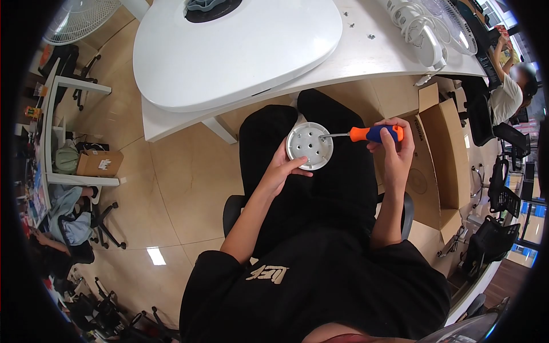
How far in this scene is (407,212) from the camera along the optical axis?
450mm

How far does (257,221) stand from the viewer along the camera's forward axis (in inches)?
15.22

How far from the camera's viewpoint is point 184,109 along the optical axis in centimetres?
21.8

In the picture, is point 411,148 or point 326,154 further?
point 326,154

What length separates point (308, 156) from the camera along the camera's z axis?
1.284ft

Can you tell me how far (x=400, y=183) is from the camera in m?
0.27

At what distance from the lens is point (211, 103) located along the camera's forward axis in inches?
8.78

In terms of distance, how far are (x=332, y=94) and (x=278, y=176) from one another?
0.86 metres

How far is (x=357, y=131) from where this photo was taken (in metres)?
0.31

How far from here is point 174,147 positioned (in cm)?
92.5

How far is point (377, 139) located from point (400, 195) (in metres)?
0.12

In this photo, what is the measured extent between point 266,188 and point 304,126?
16.3 centimetres

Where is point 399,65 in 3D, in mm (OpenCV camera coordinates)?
(240, -194, 266)

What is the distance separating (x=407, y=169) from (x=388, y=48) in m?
0.25

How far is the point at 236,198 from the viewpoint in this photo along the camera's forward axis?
1.594ft

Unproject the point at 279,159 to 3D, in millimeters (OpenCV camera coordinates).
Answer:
(-7, 0, 384)

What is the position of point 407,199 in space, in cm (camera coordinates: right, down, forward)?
(41.5, 13.5, 47.2)

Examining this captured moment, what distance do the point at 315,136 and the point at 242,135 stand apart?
265 millimetres

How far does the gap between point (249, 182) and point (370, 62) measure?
1.496 ft

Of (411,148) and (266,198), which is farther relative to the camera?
(266,198)
